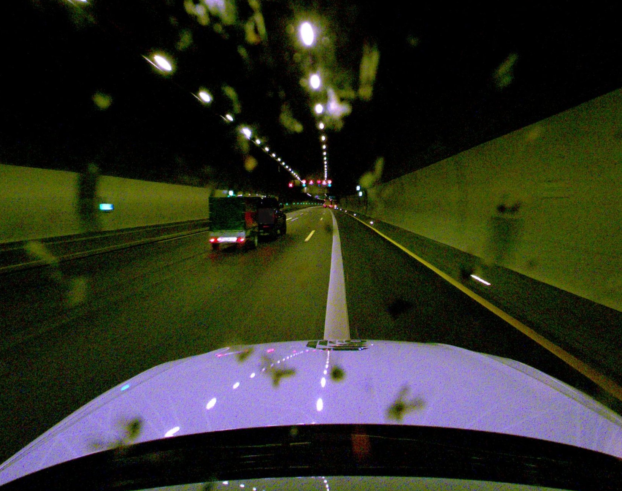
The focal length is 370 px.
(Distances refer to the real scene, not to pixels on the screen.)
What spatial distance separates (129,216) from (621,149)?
945 inches

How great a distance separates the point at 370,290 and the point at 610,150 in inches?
166

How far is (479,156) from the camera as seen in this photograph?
9481 mm

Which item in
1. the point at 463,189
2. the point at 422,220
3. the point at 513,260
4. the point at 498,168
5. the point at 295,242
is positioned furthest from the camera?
the point at 422,220

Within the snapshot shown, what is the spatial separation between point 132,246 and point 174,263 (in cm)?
497

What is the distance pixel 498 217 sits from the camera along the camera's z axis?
891cm

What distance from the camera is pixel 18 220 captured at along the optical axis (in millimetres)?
15414

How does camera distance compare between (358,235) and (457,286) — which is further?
(358,235)

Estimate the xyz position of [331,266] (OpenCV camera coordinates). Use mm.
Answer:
(529, 477, 9023)

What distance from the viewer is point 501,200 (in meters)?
8.70

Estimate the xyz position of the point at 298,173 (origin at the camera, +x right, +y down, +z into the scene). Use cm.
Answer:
(-241, -1488, 7512)

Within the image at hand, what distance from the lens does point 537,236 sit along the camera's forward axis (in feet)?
23.3

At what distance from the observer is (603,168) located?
5.17 meters

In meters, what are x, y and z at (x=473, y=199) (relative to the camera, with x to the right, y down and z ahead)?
(4.82, -1.34, 10.53)

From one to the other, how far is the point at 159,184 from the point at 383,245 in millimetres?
19650

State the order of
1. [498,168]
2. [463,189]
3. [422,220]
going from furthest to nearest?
1. [422,220]
2. [463,189]
3. [498,168]

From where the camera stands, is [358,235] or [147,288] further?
[358,235]

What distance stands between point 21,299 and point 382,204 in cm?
2712

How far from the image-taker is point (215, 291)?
665cm

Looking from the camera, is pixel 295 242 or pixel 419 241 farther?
pixel 295 242

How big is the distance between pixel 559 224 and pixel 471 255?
12.6 feet

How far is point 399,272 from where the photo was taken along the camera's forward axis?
8094mm

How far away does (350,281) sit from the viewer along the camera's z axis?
23.9 feet
